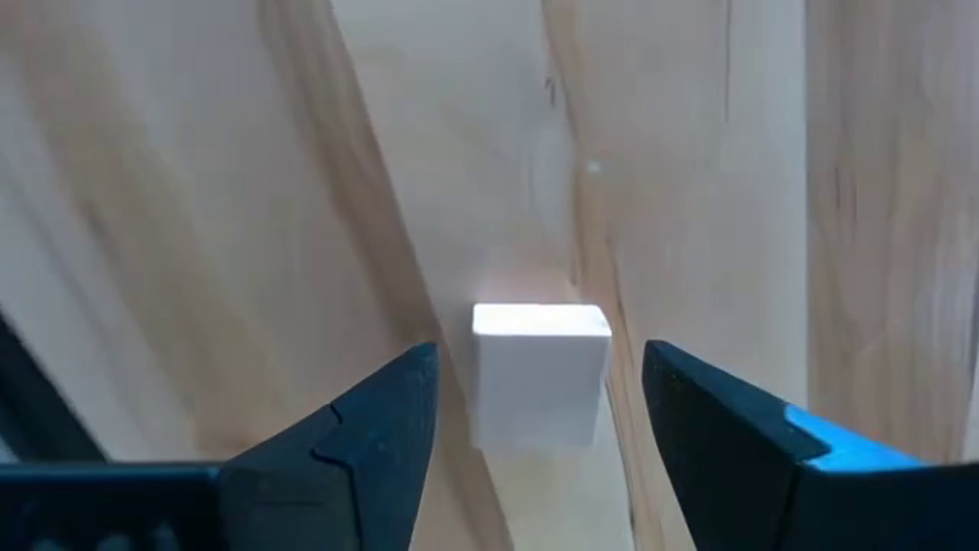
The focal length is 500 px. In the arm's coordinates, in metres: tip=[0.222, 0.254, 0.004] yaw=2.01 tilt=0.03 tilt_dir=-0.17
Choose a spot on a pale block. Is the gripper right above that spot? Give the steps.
Pale block: at (534, 375)
Where the gripper would land: (547, 361)
Gap right in the image ≈ -0.003 m
Gap up in the image ≈ -0.003 m
Image right, in the arm's axes = (cos(yaw), sin(yaw)) = (cos(2.01), sin(2.01)) = (-0.425, 0.905)
Image up, in the arm's axes = (-sin(yaw), cos(yaw)) = (-0.905, -0.425)
Move = gap right · image right + gap up · image up = -0.003 · (-0.425, 0.905) + (-0.003) · (-0.905, -0.425) = (0.004, -0.001) m
Target = tip + move = (0.222, 0.254) + (0.004, -0.001) = (0.226, 0.253) m
Distance to move = √(0.004² + (-0.001)²) = 0.004 m
Lined up (within 0.02 m)? 0.004 < 0.02, so yes
